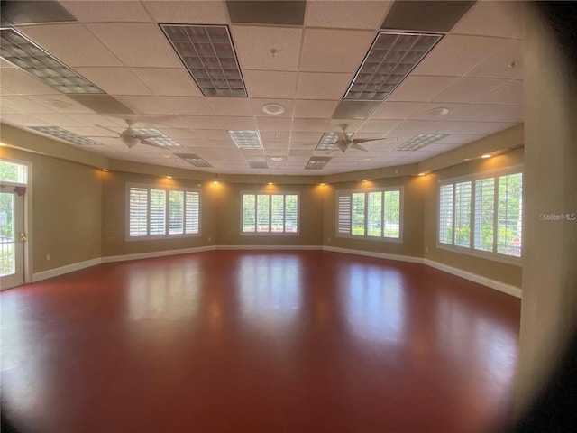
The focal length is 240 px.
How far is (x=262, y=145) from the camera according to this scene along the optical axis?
17.2ft

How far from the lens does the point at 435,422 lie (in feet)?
5.43

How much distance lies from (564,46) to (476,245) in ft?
17.0

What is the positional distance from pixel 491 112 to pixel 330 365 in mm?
4027

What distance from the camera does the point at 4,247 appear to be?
4.50 m

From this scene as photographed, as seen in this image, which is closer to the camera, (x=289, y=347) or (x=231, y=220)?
(x=289, y=347)

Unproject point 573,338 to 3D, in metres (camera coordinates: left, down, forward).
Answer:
(-1.30, 0.56, 1.09)

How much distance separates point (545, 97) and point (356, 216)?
24.8ft

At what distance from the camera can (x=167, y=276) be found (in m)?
5.46

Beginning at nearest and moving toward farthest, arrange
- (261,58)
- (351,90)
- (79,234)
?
(261,58), (351,90), (79,234)

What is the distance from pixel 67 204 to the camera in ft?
18.5

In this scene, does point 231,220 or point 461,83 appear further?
point 231,220

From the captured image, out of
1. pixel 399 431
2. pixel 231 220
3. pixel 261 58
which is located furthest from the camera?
pixel 231 220

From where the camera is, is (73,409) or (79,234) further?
(79,234)

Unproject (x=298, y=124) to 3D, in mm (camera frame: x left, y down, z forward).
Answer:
(-171, -1513, 3951)

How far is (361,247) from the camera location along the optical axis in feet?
27.9

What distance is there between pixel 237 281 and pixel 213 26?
4340 mm

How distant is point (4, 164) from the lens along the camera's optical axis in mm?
4438

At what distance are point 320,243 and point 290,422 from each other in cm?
812

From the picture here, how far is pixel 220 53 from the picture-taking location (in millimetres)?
2262

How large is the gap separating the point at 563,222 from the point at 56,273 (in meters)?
7.96

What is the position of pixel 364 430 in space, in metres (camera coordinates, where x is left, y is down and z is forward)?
(-0.51, 1.42, 1.59)

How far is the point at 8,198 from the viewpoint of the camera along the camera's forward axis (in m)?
4.54
